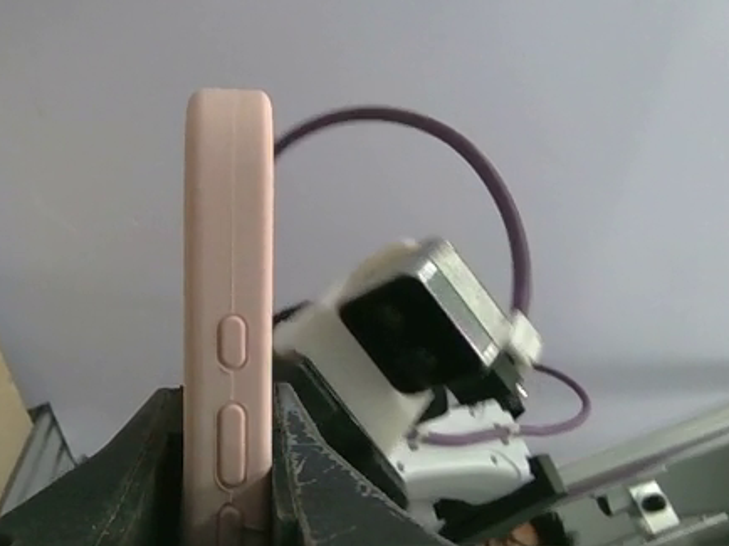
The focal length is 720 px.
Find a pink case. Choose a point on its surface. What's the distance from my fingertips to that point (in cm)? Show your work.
Where the fingertips would meet: pixel (226, 398), depth ≈ 14.8 cm
Pink case: pixel (230, 113), depth ≈ 9.8 cm
Forward = object depth - fingertip depth = 9.8 - 14.8 = -5.0 cm
Right of the fingertips ≈ 0.3 cm
Down from the fingertips ≈ -4.7 cm
Distance = sqrt(forward^2 + right^2 + down^2) = sqrt((-5.0)^2 + 0.3^2 + (-4.7)^2) = 6.9 cm
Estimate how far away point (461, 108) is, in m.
0.752
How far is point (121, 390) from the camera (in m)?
0.787
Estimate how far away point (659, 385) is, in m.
0.857
